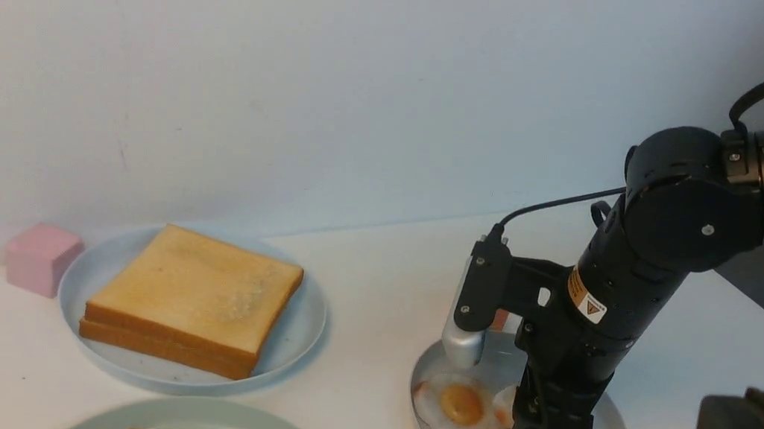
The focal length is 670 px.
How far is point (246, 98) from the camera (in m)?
0.538
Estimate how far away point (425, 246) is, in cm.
73.2
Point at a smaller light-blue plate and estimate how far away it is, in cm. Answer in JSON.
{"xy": [157, 375], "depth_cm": 46.6}
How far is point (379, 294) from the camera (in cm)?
63.5
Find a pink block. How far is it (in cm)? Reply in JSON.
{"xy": [45, 248], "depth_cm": 48.5}
